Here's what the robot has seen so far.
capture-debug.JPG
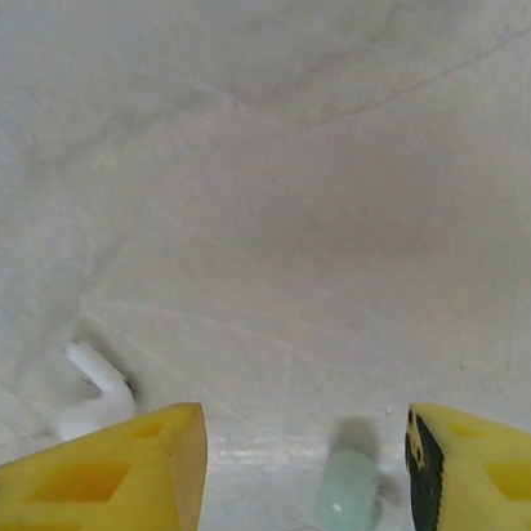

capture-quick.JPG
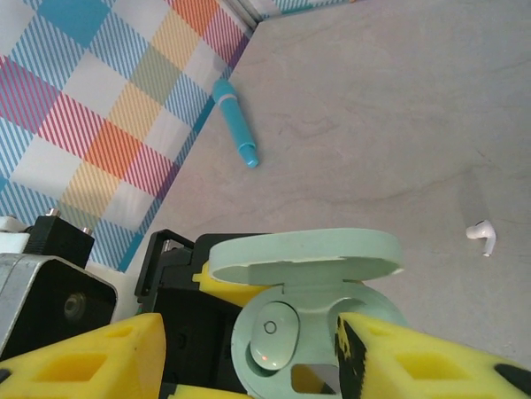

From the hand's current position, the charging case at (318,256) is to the right.
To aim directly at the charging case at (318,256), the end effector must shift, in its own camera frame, up.
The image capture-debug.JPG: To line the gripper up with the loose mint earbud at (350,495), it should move 1.3 cm to the right and 5.1 cm down.
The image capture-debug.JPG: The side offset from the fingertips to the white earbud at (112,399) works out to 5.2 cm to the left.
